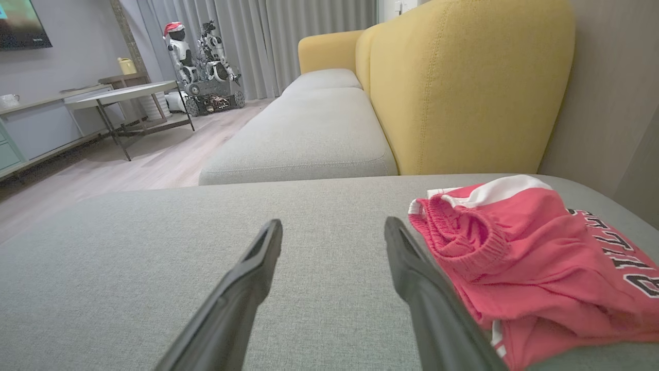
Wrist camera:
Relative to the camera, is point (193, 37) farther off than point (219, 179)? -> Yes.
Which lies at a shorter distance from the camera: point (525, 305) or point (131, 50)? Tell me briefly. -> Of point (525, 305) and point (131, 50), the lower depth value goes to point (525, 305).
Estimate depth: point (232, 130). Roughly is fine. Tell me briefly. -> Along the camera's viewing axis, point (232, 130) is 2.3 metres out.
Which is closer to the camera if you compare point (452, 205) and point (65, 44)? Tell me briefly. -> Comparing point (452, 205) with point (65, 44), the nearer to the camera is point (452, 205).
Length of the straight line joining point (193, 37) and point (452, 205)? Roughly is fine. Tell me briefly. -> Between point (193, 37) and point (452, 205), the distance is 4.2 metres.
